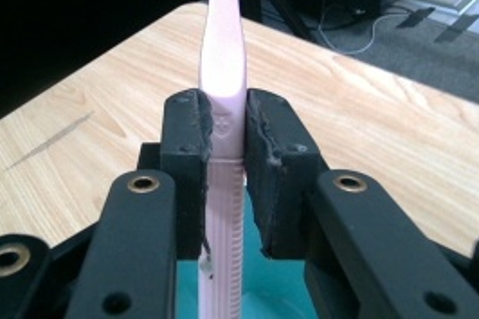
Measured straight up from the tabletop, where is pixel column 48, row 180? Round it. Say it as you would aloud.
Zero centimetres
